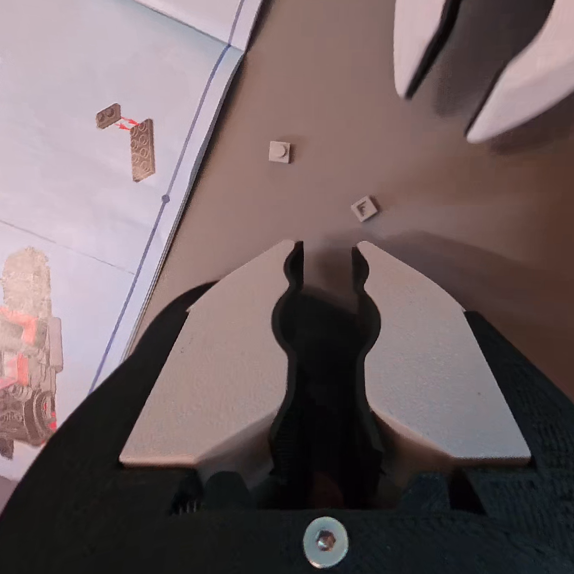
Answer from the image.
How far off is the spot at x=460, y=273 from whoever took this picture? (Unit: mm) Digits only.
163

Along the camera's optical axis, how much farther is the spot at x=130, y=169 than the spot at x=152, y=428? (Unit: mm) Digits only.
90

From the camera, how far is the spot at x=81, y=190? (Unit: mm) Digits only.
163

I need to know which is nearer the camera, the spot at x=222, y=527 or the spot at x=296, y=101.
spot at x=222, y=527

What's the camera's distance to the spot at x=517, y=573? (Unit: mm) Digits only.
45

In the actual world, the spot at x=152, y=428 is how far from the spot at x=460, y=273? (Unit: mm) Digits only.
139

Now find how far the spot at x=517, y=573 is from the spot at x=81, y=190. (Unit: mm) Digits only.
176

